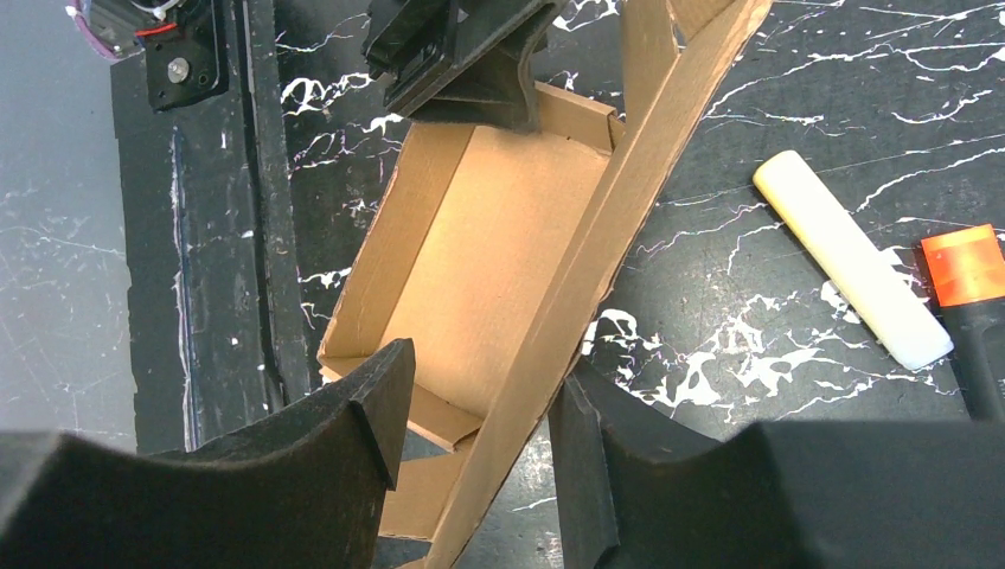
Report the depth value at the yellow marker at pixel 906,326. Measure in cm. Close to 23.4cm.
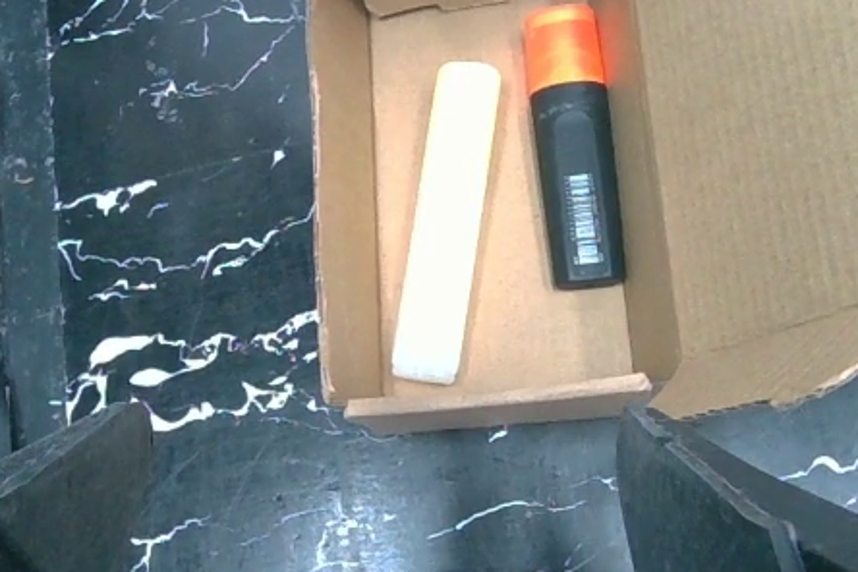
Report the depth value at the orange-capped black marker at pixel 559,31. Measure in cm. Close to 30.4cm.
